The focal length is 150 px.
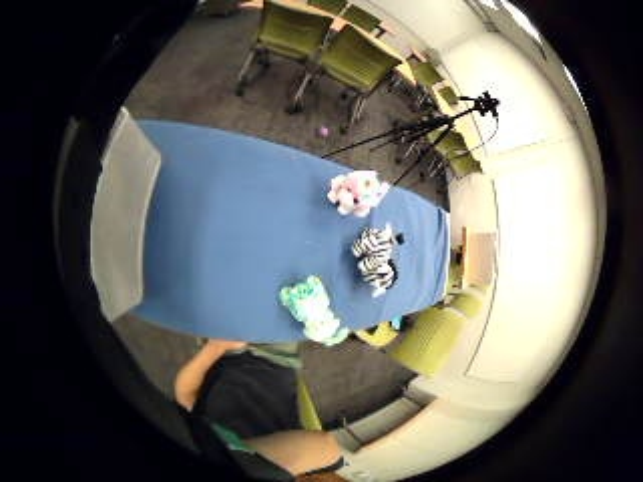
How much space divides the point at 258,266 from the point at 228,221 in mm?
106

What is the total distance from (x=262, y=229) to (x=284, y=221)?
4.9 centimetres

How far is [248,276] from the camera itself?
0.273 m

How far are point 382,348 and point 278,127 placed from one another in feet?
6.645

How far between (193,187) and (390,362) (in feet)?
8.003

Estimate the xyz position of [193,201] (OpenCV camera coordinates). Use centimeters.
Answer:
(-26.0, -5.9, 23.1)

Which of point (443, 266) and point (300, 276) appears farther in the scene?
point (443, 266)

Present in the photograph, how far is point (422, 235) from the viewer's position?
1.788 ft

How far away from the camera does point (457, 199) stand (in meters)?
2.073

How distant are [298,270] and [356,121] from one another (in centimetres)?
179.0

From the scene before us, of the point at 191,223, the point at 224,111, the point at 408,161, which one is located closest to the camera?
the point at 191,223

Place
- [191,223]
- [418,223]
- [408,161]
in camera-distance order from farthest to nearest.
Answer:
1. [408,161]
2. [418,223]
3. [191,223]

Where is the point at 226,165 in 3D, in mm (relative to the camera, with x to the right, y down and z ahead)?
(-209, -139, 262)

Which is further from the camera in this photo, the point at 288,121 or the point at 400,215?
the point at 288,121

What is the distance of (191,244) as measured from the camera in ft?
0.744

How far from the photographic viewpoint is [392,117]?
69.04 inches

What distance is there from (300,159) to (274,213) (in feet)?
0.480

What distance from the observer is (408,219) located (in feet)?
1.654

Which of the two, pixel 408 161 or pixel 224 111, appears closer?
pixel 224 111

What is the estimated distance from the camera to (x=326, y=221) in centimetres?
35.7

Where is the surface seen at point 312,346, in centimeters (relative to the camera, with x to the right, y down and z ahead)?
(-13.5, 110.3, 123.2)

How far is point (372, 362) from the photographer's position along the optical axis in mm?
1401

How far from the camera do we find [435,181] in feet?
6.579
